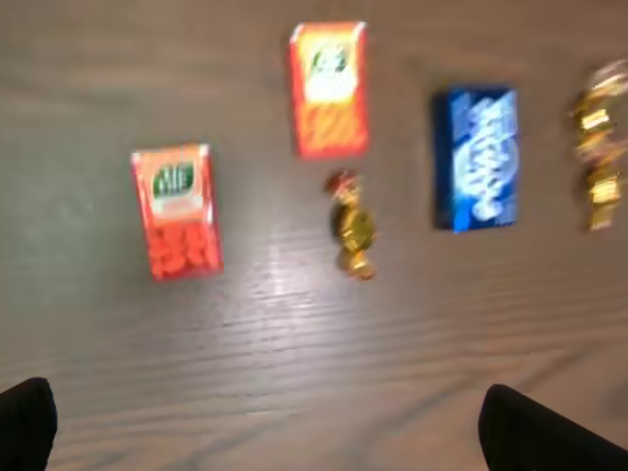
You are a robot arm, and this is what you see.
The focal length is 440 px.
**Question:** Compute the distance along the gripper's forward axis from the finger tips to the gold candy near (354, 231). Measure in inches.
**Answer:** 6.2in

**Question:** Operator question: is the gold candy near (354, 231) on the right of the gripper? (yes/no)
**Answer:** yes

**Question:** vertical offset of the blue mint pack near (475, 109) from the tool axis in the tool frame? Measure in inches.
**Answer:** 1.3in up

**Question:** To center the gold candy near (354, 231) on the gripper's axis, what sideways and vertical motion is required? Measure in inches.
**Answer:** 1.7in right and 1.1in down

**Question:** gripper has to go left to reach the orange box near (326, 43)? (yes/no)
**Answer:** no

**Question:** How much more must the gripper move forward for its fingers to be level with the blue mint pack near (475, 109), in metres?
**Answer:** 0.187m

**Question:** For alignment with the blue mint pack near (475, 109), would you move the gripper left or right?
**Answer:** right

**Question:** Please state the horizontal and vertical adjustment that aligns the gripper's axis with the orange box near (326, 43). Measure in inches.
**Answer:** 1.0in right and 2.6in up

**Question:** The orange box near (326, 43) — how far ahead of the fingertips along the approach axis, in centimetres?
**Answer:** 19.1cm

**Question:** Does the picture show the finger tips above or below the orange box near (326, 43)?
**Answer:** below

